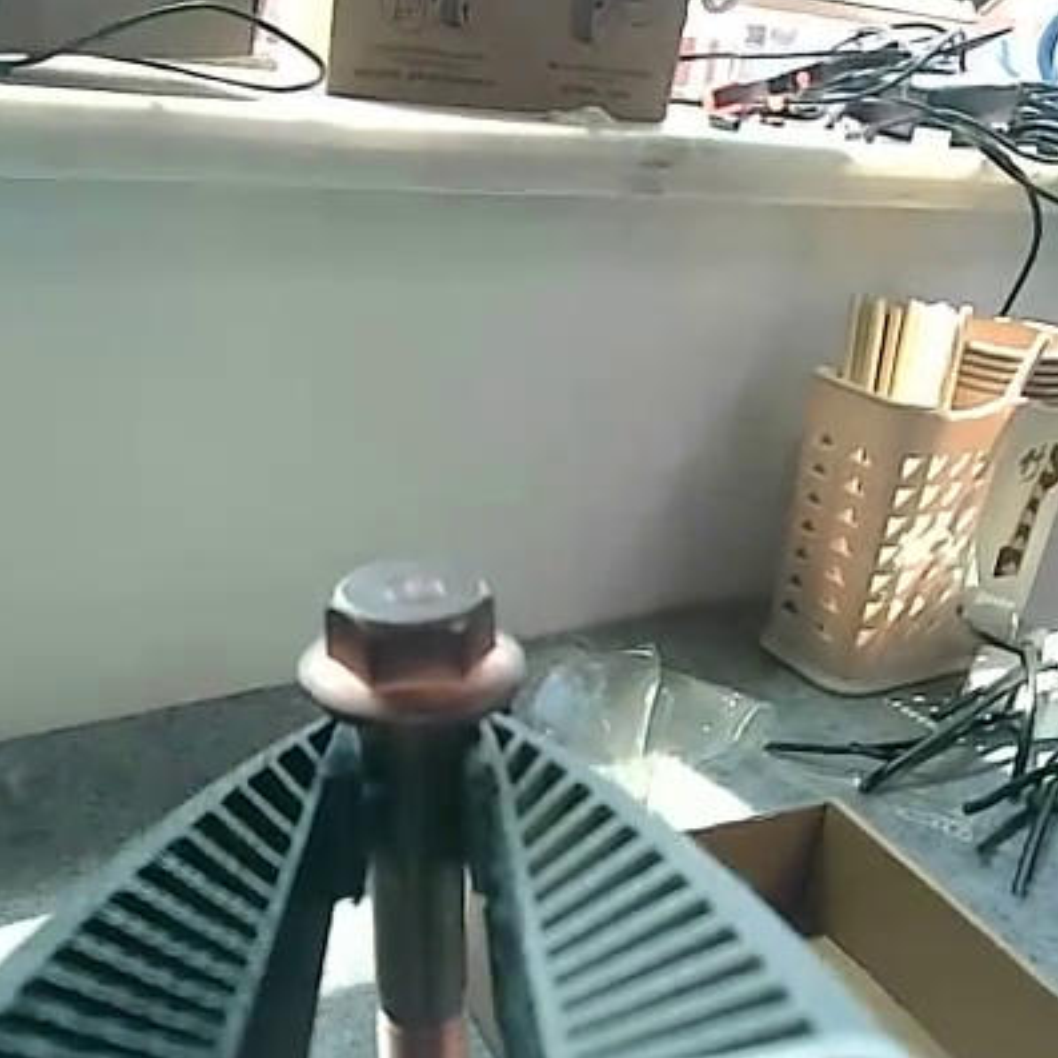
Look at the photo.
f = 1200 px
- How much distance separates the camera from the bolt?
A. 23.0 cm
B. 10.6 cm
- B
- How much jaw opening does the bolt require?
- 1.5 cm
